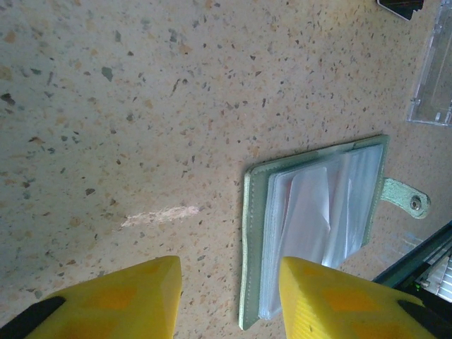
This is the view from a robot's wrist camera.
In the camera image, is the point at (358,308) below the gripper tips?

yes

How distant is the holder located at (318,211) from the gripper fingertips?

9.4 cm

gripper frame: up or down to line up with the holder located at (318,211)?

down

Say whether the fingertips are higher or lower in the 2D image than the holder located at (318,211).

lower

